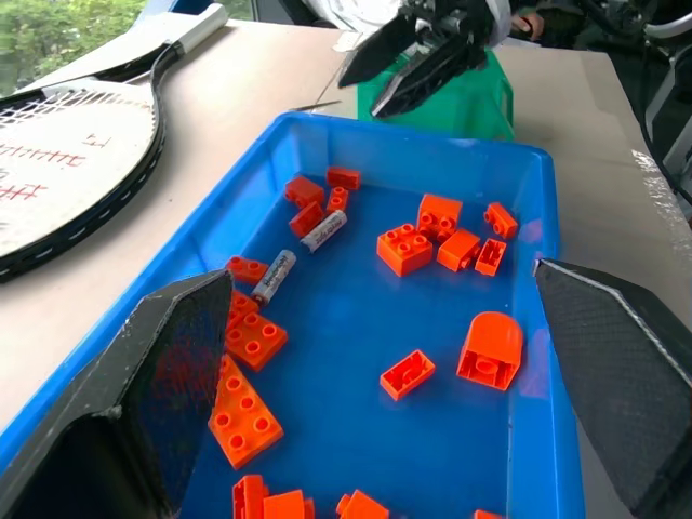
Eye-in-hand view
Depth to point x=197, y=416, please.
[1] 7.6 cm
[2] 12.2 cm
[1] 7.6 cm
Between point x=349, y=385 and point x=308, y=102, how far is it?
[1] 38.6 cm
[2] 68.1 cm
[1] 38.6 cm
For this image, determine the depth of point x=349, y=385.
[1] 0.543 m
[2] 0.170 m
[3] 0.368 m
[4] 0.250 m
[4] 0.250 m
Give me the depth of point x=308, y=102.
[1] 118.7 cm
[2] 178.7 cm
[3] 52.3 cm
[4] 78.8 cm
[3] 52.3 cm
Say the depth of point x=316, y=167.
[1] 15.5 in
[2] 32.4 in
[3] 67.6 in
[1] 15.5 in
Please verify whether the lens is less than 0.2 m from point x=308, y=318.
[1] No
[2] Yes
[1] No
